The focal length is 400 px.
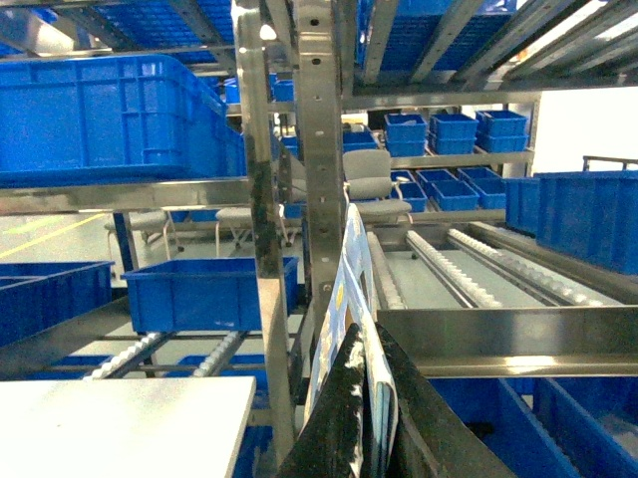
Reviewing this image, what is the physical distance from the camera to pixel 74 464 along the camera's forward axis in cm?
54.1

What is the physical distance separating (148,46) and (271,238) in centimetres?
78.1

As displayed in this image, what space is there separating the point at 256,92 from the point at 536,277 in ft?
2.043

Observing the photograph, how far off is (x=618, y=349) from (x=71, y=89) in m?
0.847

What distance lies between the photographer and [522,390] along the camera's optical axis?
120.8 cm

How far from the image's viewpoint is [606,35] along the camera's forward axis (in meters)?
0.921

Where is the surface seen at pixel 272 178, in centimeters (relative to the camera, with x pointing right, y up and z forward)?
(-8.0, 10.0, 57.7)

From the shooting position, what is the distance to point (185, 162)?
0.622 m

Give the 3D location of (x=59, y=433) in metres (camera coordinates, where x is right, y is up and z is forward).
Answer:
(-0.402, -0.279, 0.597)

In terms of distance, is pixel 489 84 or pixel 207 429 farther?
pixel 489 84

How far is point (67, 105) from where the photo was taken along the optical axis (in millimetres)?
577

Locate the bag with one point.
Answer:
[343, 300]

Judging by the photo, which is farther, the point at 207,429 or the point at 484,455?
the point at 207,429

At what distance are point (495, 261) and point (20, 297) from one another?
1196 mm

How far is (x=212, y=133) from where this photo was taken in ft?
2.406

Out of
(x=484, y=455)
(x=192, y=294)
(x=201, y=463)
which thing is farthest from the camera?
(x=192, y=294)

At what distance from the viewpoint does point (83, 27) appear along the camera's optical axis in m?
0.869

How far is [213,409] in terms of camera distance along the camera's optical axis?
621mm
